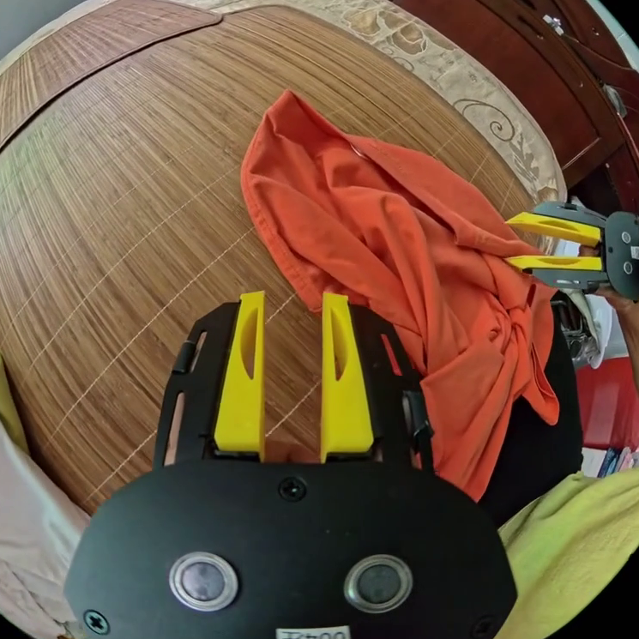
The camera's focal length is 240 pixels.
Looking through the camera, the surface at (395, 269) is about 21cm away.
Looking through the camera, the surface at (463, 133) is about 32cm away.
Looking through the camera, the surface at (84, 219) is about 15cm away.
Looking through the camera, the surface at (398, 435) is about 7cm away.
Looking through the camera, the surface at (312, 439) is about 21cm away.
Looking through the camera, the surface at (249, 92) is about 21cm away.
